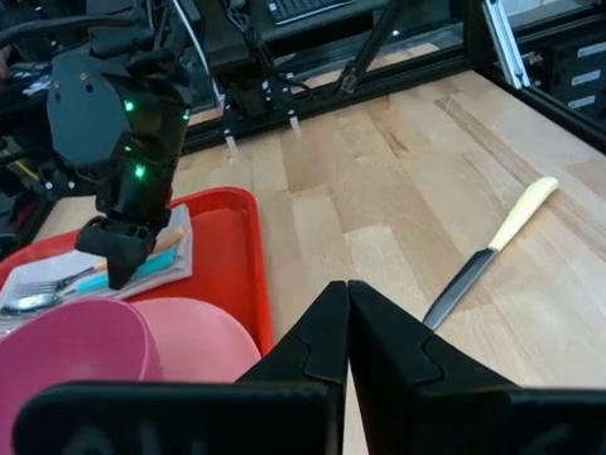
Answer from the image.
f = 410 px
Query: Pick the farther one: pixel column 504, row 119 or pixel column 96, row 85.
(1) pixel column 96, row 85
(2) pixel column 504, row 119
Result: (2) pixel column 504, row 119
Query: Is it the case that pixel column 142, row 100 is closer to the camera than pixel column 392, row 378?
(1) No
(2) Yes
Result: (1) No
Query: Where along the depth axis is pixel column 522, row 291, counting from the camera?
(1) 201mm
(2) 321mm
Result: (2) 321mm
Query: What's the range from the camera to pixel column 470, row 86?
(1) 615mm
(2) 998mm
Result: (1) 615mm
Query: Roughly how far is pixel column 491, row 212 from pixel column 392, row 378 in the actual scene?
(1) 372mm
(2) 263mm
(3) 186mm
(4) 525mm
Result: (1) 372mm
